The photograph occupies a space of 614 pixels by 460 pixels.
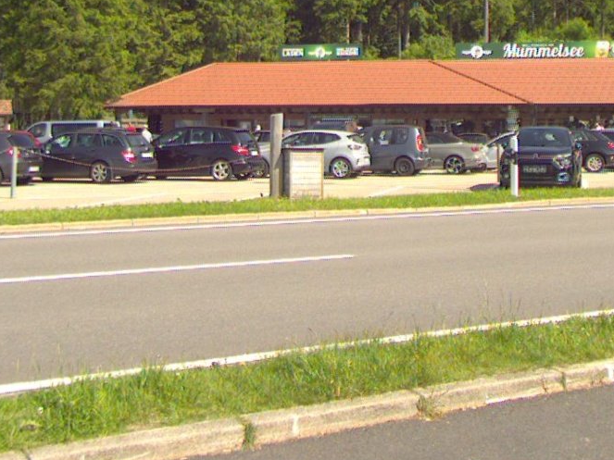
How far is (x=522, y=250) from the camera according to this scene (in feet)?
33.5

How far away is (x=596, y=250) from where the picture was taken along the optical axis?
34.3 feet

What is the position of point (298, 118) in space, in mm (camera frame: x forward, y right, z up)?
(63481, -618, 7499)

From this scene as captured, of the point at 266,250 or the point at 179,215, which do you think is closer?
the point at 266,250

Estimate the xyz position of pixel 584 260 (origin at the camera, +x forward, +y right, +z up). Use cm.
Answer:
(970, 287, -28)

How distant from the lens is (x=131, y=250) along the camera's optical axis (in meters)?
9.85

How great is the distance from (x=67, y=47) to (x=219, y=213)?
144 feet

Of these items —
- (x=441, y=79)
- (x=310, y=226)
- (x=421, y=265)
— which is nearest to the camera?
(x=421, y=265)

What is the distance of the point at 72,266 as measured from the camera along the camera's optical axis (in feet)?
28.7

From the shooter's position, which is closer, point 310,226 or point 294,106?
point 310,226

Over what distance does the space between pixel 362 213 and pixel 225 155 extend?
1245 centimetres

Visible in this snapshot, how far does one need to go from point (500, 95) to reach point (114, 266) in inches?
1802

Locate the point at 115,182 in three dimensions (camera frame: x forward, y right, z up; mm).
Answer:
(22076, -4683, 1111)

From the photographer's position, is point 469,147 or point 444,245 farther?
point 469,147

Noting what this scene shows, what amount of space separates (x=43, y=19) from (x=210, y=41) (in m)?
23.2

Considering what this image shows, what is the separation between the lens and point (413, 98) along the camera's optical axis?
53.8 meters

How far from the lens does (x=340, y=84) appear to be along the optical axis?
55.0 m

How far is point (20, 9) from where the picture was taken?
5718 centimetres

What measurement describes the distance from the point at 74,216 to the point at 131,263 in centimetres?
380

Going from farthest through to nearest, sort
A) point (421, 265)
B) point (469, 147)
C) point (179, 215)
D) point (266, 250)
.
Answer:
1. point (469, 147)
2. point (179, 215)
3. point (266, 250)
4. point (421, 265)

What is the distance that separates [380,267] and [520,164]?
12489mm

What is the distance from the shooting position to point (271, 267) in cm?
880

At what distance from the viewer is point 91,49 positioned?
57981 millimetres
